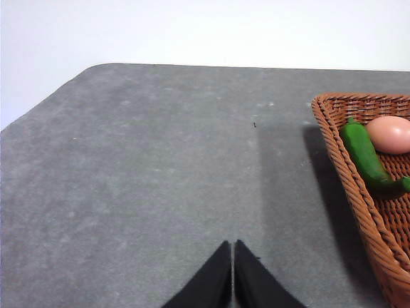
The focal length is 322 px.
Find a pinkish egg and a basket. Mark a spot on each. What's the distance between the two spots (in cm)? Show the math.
Pinkish egg: pixel (393, 135), depth ≈ 37.3 cm
Basket: pixel (355, 206), depth ≈ 22.4 cm
Difference in the image plane ≈ 11.9 cm
Depth difference = 37.3 - 22.4 = 14.9 cm
Distance = √(difference in the image plane² + depth difference²) = √(11.9² + 14.9²) = 19.1 cm
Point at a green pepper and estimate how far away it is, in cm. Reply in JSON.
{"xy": [370, 160], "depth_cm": 32.3}
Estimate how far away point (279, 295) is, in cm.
8.2
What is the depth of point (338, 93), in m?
0.42
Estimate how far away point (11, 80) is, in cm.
75.3
